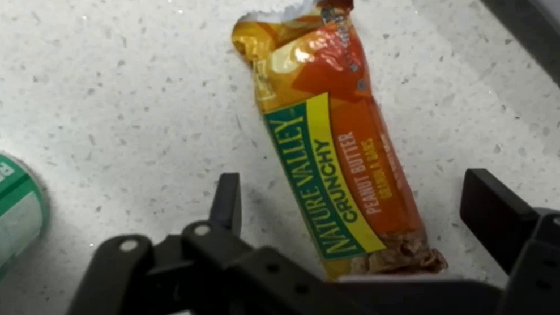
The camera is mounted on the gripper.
(1) The spot at x=85, y=309 to the orange bar seen at x=332, y=145, how far? Give it in inches.
Solution: About 3.6 in apart.
(2) Tell me how far into the scene the spot at x=85, y=309 sits, measured from the camera. Give it in inches.
Solution: 3.3 in.
(3) What is the true 3D distance from the spot at x=392, y=192 to the spot at x=143, y=142? Give it in inches.
Solution: They're about 4.1 in apart.
(4) the depth at the orange bar seen at x=332, y=145? Give it in inches.
Solution: The camera is 5.7 in from the orange bar seen at x=332, y=145.
(5) i need the depth for the spot at x=105, y=233
Give it in inches.
Solution: About 7.7 in from the camera.
